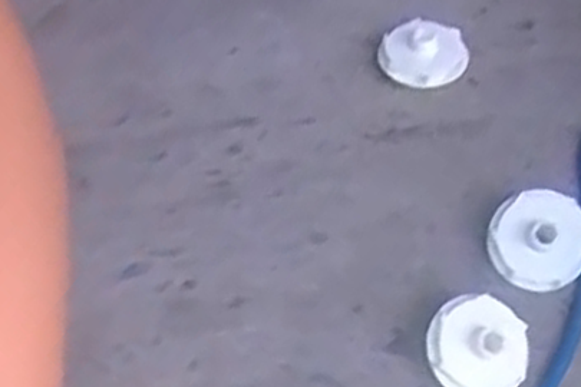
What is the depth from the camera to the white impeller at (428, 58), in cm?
65.0
